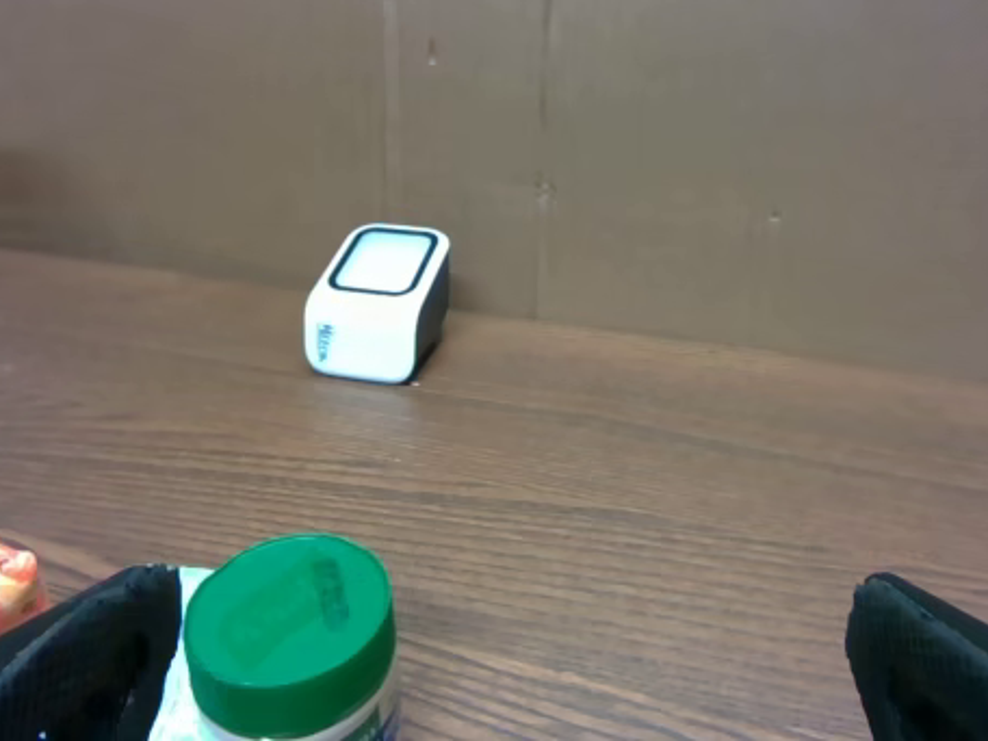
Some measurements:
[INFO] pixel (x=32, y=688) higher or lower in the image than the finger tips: Lower.
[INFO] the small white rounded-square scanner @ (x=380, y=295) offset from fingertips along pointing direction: 421 mm.
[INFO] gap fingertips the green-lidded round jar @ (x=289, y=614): 156 mm.
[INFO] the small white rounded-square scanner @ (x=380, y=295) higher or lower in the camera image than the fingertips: Higher.
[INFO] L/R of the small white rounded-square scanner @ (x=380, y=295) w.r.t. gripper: Left.
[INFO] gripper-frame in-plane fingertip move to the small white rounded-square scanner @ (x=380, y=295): Left: 104 mm; down: 111 mm.
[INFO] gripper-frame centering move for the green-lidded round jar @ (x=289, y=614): Left: 73 mm; down: 99 mm.
